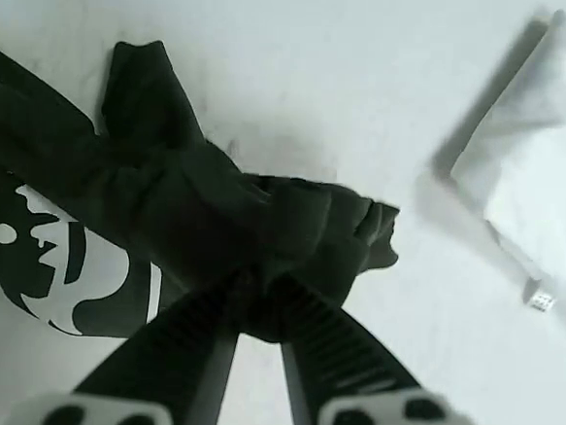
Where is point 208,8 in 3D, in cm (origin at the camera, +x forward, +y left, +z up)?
(25.8, 4.4, 12.0)

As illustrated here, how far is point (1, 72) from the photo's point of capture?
0.216m

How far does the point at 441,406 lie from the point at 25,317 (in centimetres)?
24.5

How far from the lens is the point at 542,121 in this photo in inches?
10.27

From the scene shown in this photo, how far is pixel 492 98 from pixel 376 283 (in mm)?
133

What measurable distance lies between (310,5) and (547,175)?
173 mm

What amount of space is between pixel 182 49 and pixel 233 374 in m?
0.194

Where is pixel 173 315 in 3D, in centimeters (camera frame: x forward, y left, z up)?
(10.5, 2.6, -2.5)

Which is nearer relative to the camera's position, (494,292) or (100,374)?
(100,374)

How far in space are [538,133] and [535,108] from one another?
1.5cm

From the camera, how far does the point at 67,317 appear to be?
0.233 meters

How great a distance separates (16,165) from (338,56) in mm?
185

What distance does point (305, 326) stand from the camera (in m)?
0.107

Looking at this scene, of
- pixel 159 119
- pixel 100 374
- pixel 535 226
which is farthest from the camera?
pixel 535 226

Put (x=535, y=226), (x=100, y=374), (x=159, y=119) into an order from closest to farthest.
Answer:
(x=100, y=374)
(x=159, y=119)
(x=535, y=226)

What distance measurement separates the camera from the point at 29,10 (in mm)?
249

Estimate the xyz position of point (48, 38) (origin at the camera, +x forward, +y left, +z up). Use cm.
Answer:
(25.0, 13.5, 10.0)

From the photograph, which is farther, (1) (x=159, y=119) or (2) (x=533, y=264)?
(2) (x=533, y=264)

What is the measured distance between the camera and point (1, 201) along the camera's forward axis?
0.728 ft

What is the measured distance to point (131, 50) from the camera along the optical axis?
0.235 m

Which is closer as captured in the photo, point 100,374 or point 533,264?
point 100,374

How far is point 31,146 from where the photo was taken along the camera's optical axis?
20.8 cm

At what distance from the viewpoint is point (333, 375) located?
90 mm
